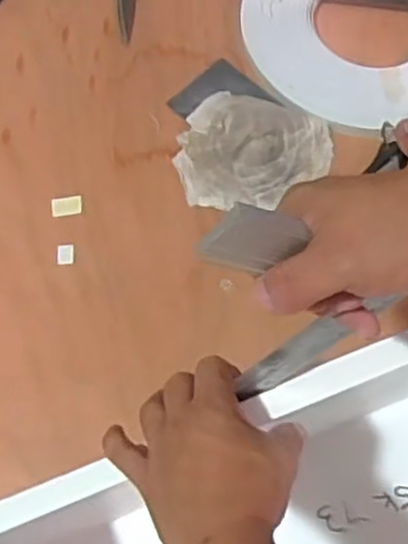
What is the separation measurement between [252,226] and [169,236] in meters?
0.475

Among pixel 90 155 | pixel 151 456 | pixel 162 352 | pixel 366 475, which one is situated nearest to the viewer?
pixel 151 456

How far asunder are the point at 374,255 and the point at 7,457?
1.739 feet

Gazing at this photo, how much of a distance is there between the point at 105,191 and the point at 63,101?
14.9cm

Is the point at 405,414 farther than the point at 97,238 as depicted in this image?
No

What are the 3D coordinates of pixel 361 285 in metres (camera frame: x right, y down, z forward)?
(0.074, 0.006, 0.329)

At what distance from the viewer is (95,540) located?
68.5 cm

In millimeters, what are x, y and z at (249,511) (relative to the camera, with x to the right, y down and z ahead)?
(27, 133, 414)

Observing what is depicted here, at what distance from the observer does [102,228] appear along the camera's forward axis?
2.694 ft

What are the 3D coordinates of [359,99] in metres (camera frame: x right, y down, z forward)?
(0.186, -0.207, 0.815)

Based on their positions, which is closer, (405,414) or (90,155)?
(405,414)

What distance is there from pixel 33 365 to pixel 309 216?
1.656ft

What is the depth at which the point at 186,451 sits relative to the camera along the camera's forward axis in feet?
1.474

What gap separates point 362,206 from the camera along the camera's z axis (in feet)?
1.064

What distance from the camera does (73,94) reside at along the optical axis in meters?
0.896

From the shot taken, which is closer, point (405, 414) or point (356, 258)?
point (356, 258)

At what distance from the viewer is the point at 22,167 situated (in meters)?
0.861

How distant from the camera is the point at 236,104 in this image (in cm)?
85.4

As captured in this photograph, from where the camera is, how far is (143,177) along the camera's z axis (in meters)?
0.842

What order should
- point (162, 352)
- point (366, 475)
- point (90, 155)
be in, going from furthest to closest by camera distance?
point (90, 155) → point (162, 352) → point (366, 475)

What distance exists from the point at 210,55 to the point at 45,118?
0.225 metres

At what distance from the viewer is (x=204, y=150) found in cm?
81.8

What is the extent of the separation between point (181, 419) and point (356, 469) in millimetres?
285
